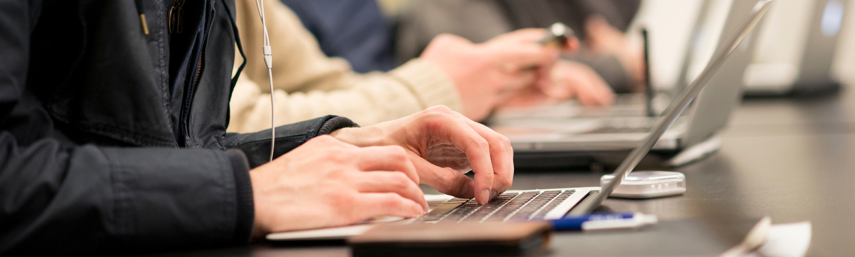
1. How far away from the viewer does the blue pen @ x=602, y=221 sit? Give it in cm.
81.3 cm.
